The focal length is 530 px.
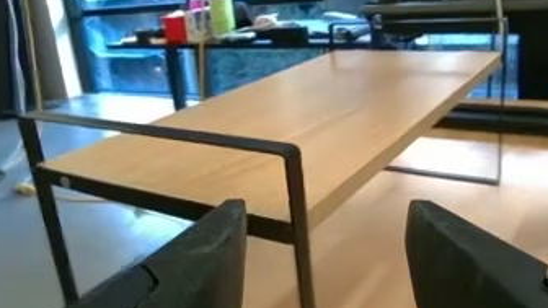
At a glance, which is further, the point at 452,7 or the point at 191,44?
the point at 191,44

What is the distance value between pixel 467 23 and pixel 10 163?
3119 millimetres

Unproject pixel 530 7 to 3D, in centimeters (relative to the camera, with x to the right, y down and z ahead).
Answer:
(48.9, -27.9, 98.2)

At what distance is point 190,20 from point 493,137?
2068 mm

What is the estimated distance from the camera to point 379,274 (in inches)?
18.10

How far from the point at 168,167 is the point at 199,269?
0.255 m

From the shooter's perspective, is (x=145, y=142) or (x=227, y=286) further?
(x=145, y=142)

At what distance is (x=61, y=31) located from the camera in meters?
4.295

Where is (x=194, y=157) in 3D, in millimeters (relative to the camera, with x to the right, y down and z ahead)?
(-50, 2, 335)

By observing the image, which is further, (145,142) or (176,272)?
(145,142)

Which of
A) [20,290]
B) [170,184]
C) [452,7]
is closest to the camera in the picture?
[170,184]

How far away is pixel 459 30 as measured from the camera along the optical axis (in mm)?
1095

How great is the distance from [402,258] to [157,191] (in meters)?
0.271

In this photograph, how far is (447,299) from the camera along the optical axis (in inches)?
3.28

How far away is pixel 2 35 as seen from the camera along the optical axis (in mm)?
4167

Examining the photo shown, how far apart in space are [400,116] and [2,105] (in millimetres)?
4580

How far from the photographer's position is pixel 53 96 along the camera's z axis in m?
4.391

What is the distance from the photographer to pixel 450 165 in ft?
2.165

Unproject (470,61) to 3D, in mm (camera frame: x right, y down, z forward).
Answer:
(201, -95, 532)

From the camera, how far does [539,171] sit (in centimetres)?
61.4

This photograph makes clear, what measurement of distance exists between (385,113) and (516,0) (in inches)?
30.82

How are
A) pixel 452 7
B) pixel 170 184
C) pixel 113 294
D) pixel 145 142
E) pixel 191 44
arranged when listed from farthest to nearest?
pixel 191 44, pixel 452 7, pixel 145 142, pixel 170 184, pixel 113 294

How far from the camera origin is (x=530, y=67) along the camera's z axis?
40.28 inches
